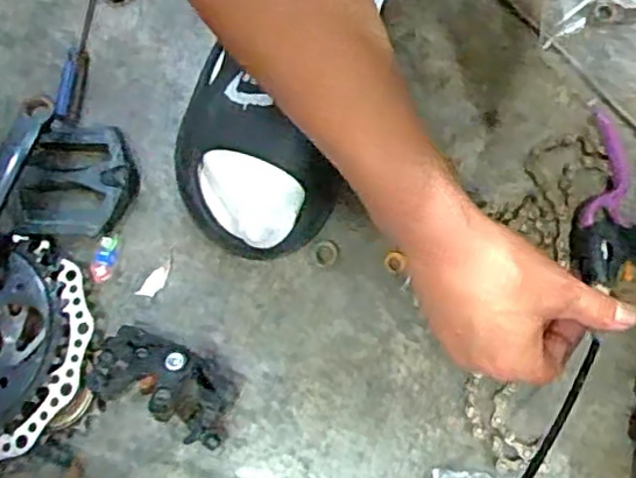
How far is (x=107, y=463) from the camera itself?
463 millimetres

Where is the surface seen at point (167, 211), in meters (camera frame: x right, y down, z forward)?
(-0.106, -0.021, 0.490)

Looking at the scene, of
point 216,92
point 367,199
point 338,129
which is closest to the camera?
point 338,129

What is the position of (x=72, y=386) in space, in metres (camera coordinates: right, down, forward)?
(-0.151, 0.089, 0.446)

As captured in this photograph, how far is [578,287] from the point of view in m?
0.38

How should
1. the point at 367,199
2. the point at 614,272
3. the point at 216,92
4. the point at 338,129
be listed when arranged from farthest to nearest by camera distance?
1. the point at 216,92
2. the point at 614,272
3. the point at 367,199
4. the point at 338,129

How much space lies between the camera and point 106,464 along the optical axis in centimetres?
46.2

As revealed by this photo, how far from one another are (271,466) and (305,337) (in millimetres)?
82

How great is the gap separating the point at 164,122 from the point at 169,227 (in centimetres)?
8.4

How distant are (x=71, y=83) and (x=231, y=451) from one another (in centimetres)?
28.5

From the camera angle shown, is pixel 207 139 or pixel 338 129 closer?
pixel 338 129

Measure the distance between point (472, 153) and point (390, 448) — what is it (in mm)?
209

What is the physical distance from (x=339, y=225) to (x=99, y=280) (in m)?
0.17

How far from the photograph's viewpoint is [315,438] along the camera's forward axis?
0.46 m

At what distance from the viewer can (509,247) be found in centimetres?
35.0

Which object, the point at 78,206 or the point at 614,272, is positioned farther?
the point at 78,206

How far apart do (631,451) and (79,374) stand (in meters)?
0.35

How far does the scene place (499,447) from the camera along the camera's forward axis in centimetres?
44.2

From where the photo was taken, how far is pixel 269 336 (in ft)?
1.55

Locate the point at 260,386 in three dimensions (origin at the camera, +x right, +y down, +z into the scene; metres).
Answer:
(-0.037, 0.095, 0.466)

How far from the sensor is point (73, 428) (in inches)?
17.98

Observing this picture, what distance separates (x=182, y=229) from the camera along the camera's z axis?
1.597ft
